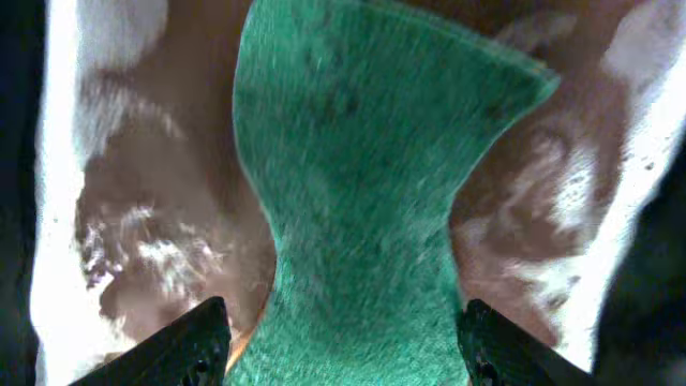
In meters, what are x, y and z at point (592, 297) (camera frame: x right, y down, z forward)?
(0.077, 0.032, 0.108)

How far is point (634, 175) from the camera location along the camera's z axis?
0.099m

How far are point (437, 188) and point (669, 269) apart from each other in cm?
6.7

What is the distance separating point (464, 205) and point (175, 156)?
86 mm

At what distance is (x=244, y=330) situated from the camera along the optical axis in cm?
11.2

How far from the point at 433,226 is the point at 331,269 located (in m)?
0.032

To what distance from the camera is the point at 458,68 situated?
0.092 metres

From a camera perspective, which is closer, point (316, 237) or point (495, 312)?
point (495, 312)

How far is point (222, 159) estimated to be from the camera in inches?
3.96

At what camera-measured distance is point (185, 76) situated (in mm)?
95

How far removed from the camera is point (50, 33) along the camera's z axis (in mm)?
90

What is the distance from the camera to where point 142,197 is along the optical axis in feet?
0.340

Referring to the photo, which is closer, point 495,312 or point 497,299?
point 495,312

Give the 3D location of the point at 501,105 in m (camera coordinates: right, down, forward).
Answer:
(0.043, -0.024, 0.095)

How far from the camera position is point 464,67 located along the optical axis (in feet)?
0.301

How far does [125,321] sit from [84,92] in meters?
0.072

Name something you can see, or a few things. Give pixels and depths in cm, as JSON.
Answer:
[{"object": "green sponge", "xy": [359, 204], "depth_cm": 9.9}]
